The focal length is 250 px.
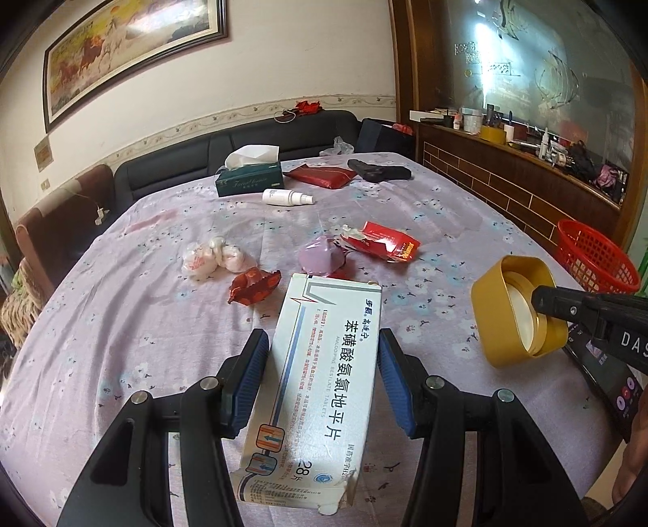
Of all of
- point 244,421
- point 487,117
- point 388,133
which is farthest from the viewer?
point 388,133

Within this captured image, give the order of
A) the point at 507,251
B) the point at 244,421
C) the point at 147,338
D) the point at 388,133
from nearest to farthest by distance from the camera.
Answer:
the point at 244,421 < the point at 147,338 < the point at 507,251 < the point at 388,133

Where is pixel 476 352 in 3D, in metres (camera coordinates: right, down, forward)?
(0.131, 0.071, 0.175)

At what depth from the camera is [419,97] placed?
1.085 meters

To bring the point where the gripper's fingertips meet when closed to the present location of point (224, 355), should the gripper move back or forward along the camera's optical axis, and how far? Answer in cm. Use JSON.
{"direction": "forward", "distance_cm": 6.5}

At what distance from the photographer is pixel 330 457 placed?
7.8 centimetres

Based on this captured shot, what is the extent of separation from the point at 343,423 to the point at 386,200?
39.9 centimetres

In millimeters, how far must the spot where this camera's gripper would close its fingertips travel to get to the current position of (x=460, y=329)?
143

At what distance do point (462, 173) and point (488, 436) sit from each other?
1.079 metres

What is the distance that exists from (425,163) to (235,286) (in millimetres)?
1341

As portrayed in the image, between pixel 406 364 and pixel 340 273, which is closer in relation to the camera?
pixel 406 364

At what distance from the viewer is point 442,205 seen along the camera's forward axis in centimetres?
39.7

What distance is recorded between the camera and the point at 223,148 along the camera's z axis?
1331 mm

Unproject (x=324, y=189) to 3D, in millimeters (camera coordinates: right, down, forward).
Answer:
(3, -162, 485)

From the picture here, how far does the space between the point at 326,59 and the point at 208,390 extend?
193.5 centimetres

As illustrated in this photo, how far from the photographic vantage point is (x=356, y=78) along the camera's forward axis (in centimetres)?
139.5

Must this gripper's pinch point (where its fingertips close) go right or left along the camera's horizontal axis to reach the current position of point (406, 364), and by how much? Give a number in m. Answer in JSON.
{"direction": "right", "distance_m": 0.033}

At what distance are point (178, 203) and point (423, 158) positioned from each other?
124.0 centimetres

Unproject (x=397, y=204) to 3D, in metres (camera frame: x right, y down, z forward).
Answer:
(0.128, -0.111, 0.405)

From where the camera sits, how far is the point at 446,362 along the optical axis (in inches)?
6.83

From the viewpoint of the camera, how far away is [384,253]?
27.5cm

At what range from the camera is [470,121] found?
0.785 metres

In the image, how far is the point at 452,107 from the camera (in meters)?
1.071

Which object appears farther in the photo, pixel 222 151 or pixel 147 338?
pixel 222 151

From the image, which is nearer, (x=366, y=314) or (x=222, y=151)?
(x=366, y=314)

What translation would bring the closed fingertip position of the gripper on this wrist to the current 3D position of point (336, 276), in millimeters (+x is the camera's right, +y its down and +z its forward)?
(13, -29, 109)

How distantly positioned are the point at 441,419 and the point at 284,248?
28.8 centimetres
